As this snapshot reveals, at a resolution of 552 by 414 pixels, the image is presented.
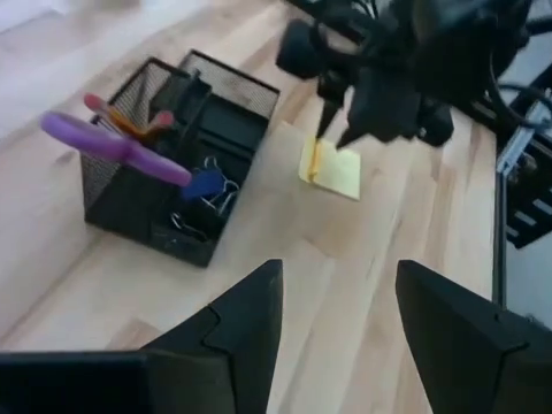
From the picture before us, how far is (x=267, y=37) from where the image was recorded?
57.0 centimetres

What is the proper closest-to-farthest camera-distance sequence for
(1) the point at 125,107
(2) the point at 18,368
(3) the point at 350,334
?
(2) the point at 18,368 < (1) the point at 125,107 < (3) the point at 350,334

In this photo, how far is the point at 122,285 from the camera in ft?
0.957

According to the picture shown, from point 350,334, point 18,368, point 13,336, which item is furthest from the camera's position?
point 350,334

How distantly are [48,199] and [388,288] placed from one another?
12.43 inches

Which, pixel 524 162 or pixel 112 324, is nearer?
pixel 112 324

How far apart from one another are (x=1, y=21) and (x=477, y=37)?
44.2 cm

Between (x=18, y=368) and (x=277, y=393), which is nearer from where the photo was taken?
(x=18, y=368)

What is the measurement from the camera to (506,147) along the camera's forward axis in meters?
0.588

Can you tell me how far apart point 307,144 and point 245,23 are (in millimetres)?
245

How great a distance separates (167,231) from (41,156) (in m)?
0.129

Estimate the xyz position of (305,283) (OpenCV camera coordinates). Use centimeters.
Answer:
(2.8, 7.1, 34.6)

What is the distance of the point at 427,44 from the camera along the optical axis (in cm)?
22.9

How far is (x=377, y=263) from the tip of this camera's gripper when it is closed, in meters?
0.297

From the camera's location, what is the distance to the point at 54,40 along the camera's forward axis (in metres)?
0.408

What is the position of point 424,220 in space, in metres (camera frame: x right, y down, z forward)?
(0.187, 0.017, 0.452)

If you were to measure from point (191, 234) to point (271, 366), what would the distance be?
0.753 feet

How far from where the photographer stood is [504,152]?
0.590 m

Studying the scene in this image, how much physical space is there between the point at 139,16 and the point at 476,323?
0.536 metres

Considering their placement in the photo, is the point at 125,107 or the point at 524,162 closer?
the point at 125,107

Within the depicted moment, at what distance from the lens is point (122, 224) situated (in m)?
0.306

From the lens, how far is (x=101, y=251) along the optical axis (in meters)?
0.301

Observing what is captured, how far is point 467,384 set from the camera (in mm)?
66

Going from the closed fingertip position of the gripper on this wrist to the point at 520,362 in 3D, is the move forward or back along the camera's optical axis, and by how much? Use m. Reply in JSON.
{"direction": "back", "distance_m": 0.056}

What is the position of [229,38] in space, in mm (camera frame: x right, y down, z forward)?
(-64, -236, 529)

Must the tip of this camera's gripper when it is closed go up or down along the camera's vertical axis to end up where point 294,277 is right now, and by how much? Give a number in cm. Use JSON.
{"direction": "down", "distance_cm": 4.6}

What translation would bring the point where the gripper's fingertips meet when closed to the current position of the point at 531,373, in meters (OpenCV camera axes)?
(0.016, 0.003, -0.059)
